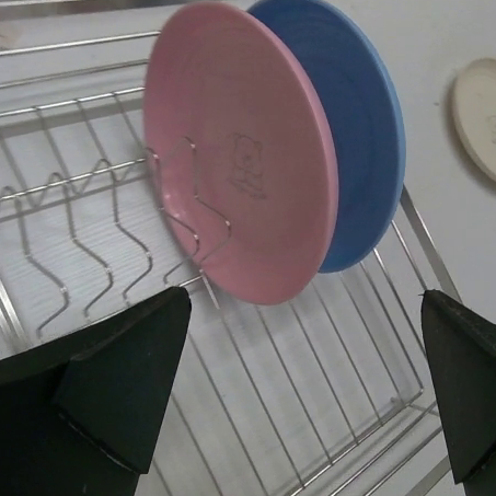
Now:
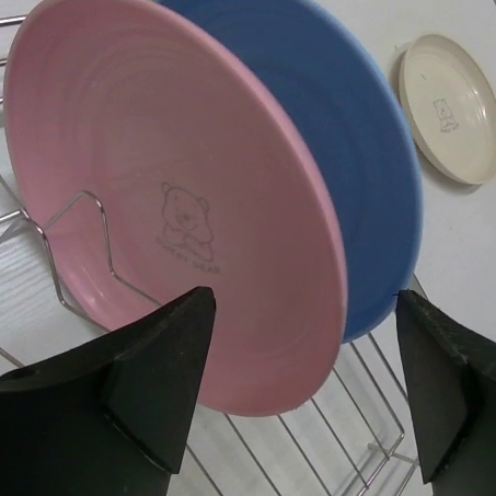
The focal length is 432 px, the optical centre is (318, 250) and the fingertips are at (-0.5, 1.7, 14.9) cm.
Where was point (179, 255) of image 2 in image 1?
[237, 184]
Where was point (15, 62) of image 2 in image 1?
[156, 49]
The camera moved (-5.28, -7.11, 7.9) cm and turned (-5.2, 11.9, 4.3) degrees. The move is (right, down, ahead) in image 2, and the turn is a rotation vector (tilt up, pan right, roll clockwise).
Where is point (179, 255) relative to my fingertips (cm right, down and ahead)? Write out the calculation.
Match in image 1: (237, 184)
Lens distortion: small
Without the rotation = (237, 184) rotated by (5.2, -11.9, -4.3) degrees = (130, 148)
Parallax in y = 148 − 255 = -107 px
Pixels from centre = 148 − 250 = -102 px
Depth = (focal length × move down − pixels from centre × move ahead) ÷ parallax = (432 × (-7.11) − (-102) × 7.9) ÷ (-107) = (-3071.52 − (-805.8)) ÷ (-107) = -2265.72 ÷ (-107) = 21.2 cm
Right of the camera = (x − centre x) × depth ÷ focal length = (179 − 318) × 21.2 ÷ 432 = -6.8 cm
Down from the camera = (y − centre y) × depth ÷ focal length = (255 − 250) × 21.2 ÷ 432 = 0.2 cm
From the fingertips = (right, down, depth) − fingertips = (-6.8, 0.2, 21.2) − (-0.5, 1.7, 14.9) = (-6.3, -1.5, 6.3) cm
Between the fingers? no
